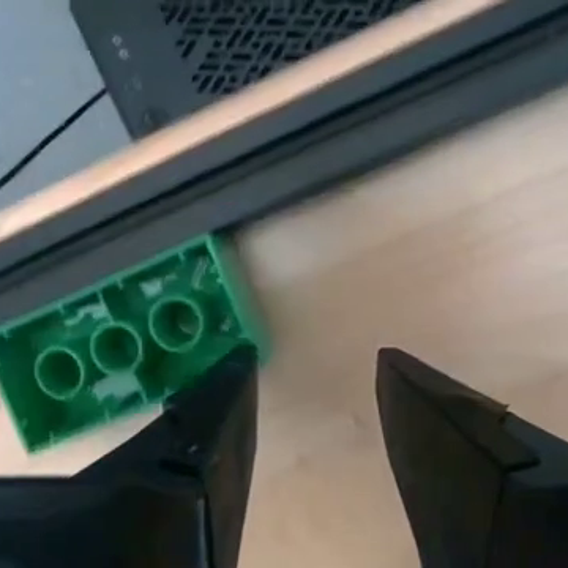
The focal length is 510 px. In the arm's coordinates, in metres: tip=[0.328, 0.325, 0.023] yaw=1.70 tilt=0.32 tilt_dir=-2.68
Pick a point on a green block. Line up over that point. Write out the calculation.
Green block: at (103, 352)
Where the gripper would land: (320, 357)
Offset right in the image: about -0.050 m
Offset up in the image: about 0.004 m
Image right, in the arm's axes = (cos(yaw), sin(yaw)) = (cos(1.70), sin(1.70)) = (-0.129, 0.992)
Image up, in the arm's axes = (-sin(yaw), cos(yaw)) = (-0.992, -0.129)
Move = offset right * image right + offset up * image up = -0.050 * (-0.129, 0.992) + 0.004 * (-0.992, -0.129) = (0.002, -0.050) m
Target = tip + move = (0.328, 0.325) + (0.002, -0.050) = (0.330, 0.275) m
Length of the move = sqrt(0.002^2 + (-0.050)^2) = 0.050 m
Lined up before the move (within 0.02 m)? 0.050 >= 0.02, so no
